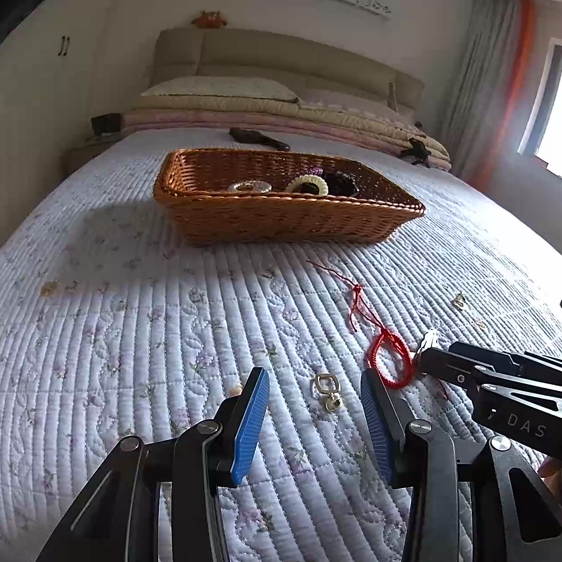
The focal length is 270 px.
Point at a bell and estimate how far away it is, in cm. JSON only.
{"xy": [328, 394], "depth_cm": 15.7}
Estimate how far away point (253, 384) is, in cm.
10.8
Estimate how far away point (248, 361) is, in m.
0.161
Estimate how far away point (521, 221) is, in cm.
148.9
